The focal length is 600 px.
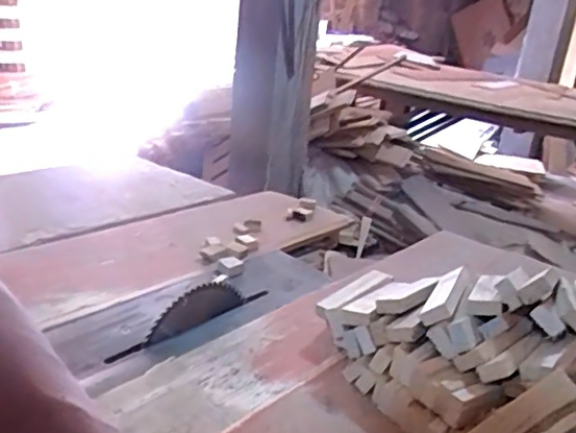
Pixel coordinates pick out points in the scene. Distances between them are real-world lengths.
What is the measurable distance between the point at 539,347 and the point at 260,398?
0.322 m

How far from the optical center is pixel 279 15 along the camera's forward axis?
8.947 feet

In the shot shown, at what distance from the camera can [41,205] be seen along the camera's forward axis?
1.216 metres

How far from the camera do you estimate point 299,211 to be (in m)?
1.317

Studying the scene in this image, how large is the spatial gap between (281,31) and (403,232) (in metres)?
1.082

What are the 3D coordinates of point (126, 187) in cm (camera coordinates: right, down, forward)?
(-37.7, -6.8, 139.2)

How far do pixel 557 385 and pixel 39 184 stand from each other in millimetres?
1104

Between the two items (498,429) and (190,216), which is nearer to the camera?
(498,429)

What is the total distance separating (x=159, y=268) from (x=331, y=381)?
411 millimetres

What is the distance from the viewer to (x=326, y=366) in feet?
2.572

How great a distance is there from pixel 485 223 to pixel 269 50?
1284 millimetres

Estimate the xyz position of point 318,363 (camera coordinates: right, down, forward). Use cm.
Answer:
(4.0, 19.6, 79.7)

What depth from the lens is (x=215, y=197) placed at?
1.385 meters

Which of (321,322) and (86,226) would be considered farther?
(86,226)

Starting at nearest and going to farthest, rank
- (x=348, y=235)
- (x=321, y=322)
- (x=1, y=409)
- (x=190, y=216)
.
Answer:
(x=1, y=409) < (x=321, y=322) < (x=190, y=216) < (x=348, y=235)

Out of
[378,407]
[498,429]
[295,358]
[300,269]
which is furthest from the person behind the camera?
[300,269]

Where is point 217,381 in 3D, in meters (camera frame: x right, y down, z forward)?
(-0.089, 0.207, 0.746)

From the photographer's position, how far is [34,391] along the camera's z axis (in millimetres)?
285

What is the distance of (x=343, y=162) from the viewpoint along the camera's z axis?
9.642ft

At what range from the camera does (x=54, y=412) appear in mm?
277

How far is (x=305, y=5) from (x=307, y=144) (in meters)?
0.604

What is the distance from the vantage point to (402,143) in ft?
9.593

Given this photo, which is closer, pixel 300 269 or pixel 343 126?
pixel 300 269
